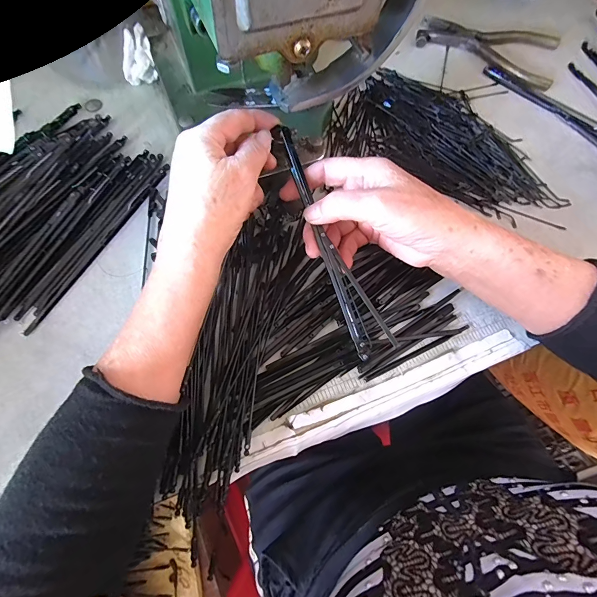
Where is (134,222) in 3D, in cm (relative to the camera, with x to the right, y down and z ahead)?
(-14.9, -6.9, 31.0)

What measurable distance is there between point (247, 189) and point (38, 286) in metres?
0.201

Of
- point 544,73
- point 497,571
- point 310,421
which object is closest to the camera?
point 497,571

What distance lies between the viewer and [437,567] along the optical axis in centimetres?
20.2

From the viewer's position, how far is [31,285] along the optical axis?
11.08 inches

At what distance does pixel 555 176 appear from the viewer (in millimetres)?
340

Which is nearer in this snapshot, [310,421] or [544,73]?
[310,421]

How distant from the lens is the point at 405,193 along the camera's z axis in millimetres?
226

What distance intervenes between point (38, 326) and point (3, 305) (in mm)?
33

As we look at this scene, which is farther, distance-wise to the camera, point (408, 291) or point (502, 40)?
point (502, 40)

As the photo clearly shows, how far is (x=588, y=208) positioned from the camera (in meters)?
0.334

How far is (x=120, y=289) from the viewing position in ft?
0.940

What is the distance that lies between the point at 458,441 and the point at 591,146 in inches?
13.78

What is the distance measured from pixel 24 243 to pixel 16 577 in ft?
0.780

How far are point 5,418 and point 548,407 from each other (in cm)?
77.4

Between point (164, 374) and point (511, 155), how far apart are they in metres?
0.379

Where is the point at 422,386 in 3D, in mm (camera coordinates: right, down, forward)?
(96, 68, 266)

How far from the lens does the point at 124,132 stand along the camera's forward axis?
1.124 ft

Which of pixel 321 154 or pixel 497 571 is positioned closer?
pixel 497 571

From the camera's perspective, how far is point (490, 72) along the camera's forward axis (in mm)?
389

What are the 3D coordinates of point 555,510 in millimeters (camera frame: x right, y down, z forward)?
(159, 132, 212)

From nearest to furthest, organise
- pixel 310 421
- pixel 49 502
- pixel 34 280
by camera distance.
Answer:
1. pixel 49 502
2. pixel 310 421
3. pixel 34 280

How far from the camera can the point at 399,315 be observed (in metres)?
0.284
